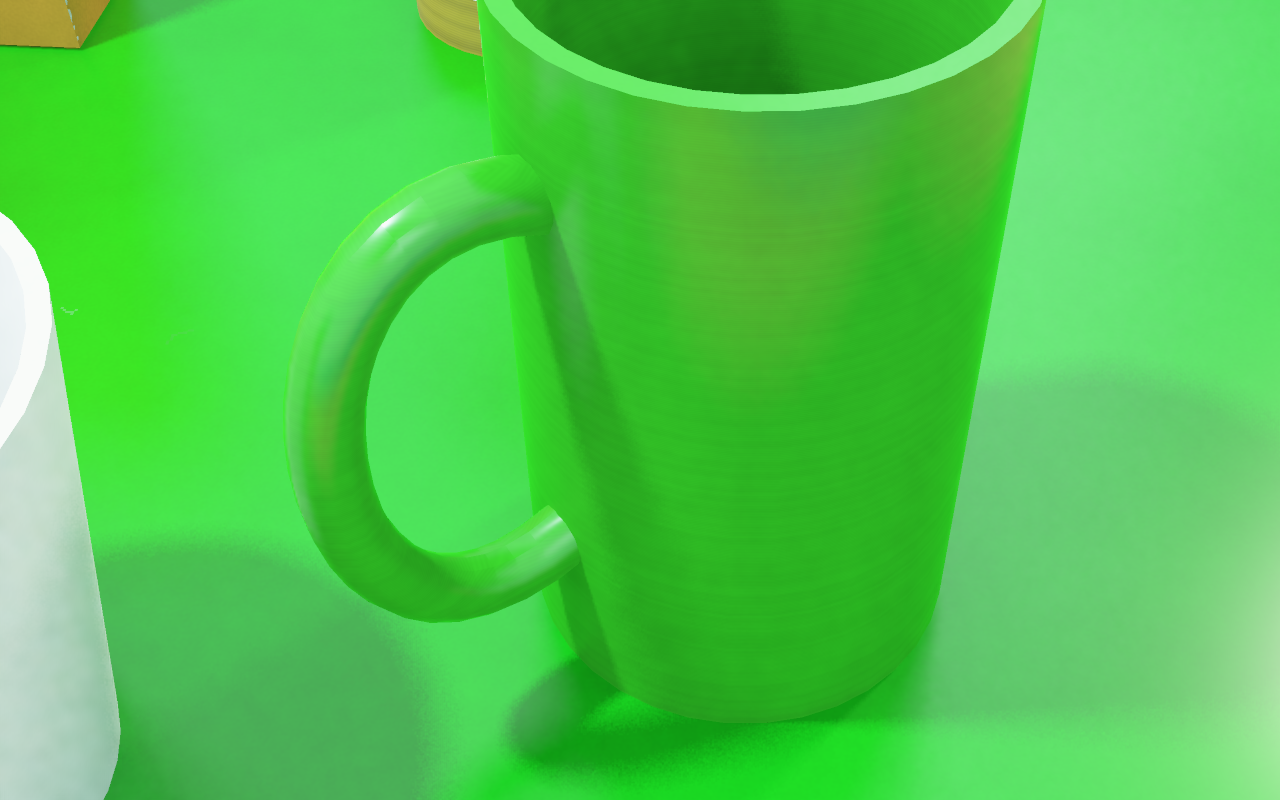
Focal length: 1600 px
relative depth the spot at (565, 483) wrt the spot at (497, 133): 3 centimetres
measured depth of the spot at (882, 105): 17 centimetres
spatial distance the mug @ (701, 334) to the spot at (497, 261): 14 centimetres
